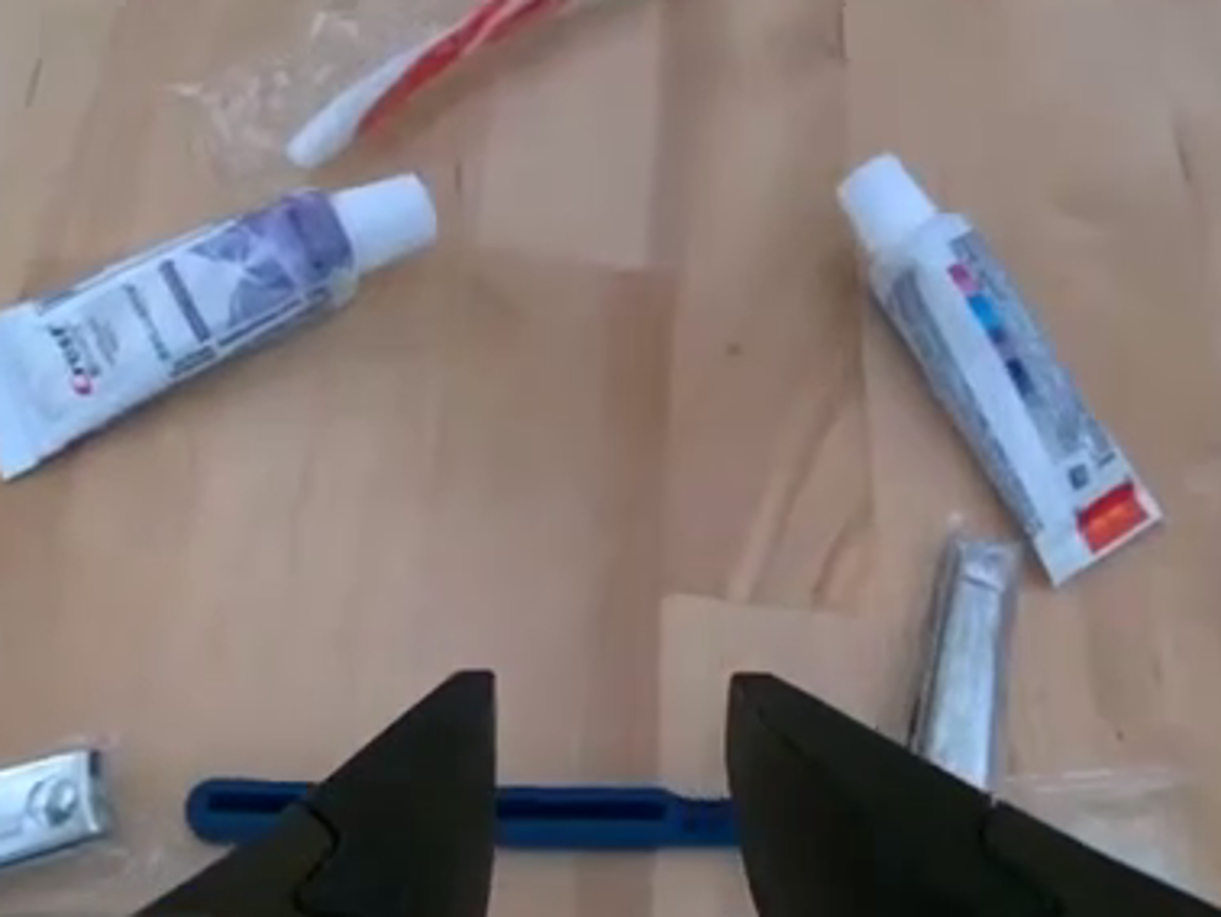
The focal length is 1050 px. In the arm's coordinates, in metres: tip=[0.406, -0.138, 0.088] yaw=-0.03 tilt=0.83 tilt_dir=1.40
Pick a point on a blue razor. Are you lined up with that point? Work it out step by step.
Blue razor: at (579, 818)
Going straight down, the gripper lands at: (510, 874)
Error right in the picture ≈ 0.012 m
Error up in the picture ≈ 0.009 m
Picture right, in the arm's axes = (cos(yaw), sin(yaw)) = (cos(-0.03), sin(-0.03)) = (1.000, -0.030)
Picture up, in the arm's axes = (-sin(yaw), cos(yaw)) = (0.030, 1.000)
Move = error right · picture right + error up · picture up = 0.012 · (1.000, -0.030) + 0.009 · (0.030, 1.000) = (0.012, 0.009) m
Goal = tip + move = (0.406, -0.138) + (0.012, 0.009) = (0.418, -0.129) m
Distance to move = √(0.012² + 0.009²) = 0.015 m
Lined up (within 0.02 m)? 0.015 < 0.02, so yes
